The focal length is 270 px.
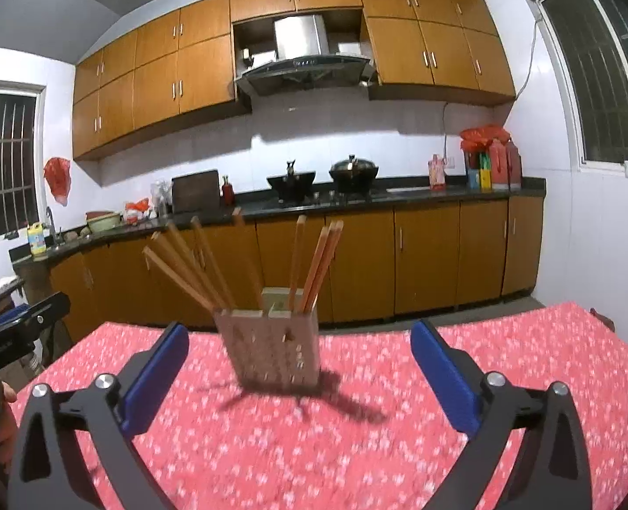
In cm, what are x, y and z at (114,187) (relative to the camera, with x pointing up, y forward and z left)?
(63.3, 198.1, 186.9)

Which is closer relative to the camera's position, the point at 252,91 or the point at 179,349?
the point at 179,349

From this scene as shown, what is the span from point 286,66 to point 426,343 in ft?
5.597

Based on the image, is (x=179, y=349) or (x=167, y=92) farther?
(x=167, y=92)

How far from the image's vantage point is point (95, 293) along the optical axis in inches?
53.00

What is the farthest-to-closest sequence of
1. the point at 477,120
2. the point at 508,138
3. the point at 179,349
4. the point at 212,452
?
the point at 477,120 > the point at 508,138 > the point at 212,452 > the point at 179,349

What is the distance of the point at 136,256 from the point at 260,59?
1728 millimetres

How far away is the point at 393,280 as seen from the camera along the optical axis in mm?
1535

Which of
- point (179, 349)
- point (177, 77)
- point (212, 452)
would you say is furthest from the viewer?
point (177, 77)

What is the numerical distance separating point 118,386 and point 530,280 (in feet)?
7.214

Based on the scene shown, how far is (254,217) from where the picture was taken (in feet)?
4.755

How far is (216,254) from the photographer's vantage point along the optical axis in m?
1.511

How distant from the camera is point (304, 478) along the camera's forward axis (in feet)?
0.725

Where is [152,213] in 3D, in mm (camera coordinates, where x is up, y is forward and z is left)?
(347, 1956, 1352)

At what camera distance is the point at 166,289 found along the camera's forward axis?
160.2 centimetres

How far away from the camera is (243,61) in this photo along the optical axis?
5.146ft

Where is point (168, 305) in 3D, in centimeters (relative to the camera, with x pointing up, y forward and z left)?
(-35.7, 164.1, 99.7)

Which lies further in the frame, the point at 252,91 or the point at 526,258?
the point at 252,91

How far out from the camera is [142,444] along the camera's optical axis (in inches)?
9.45

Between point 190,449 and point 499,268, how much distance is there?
186.3 cm

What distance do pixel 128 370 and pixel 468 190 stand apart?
74.10 inches

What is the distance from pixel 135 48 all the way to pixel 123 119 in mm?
635

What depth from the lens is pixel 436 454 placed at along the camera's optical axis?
223 mm
